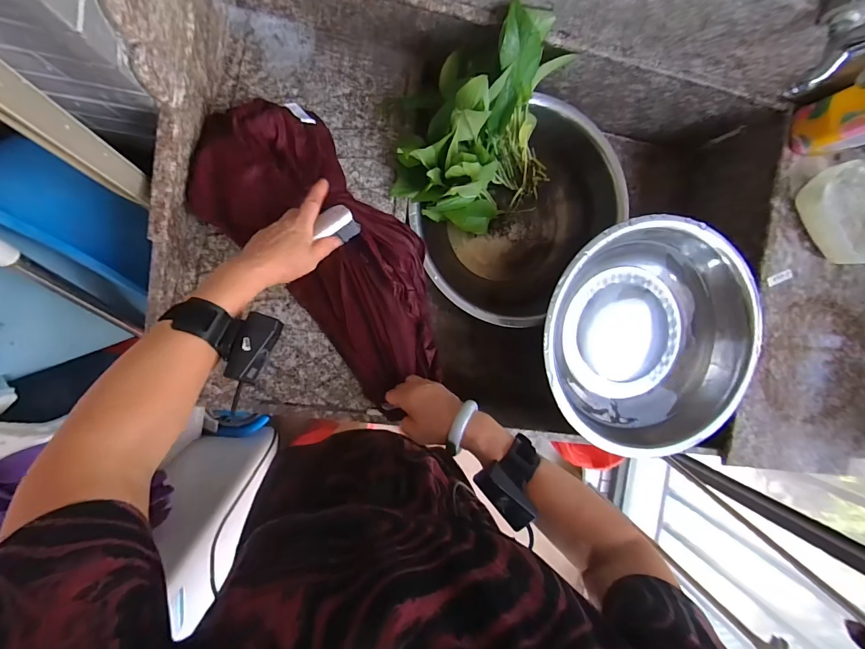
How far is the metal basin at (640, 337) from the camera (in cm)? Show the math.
Edge pixels: (653, 215), (653, 457)
True span: about 39.9 cm
Span in pixels = 457 - 215 = 242 px
Focal length: about 370 px
Distance from the camera = focal length * true span / span in pixels = 370 * 39.9 / 242 = 61.0 cm
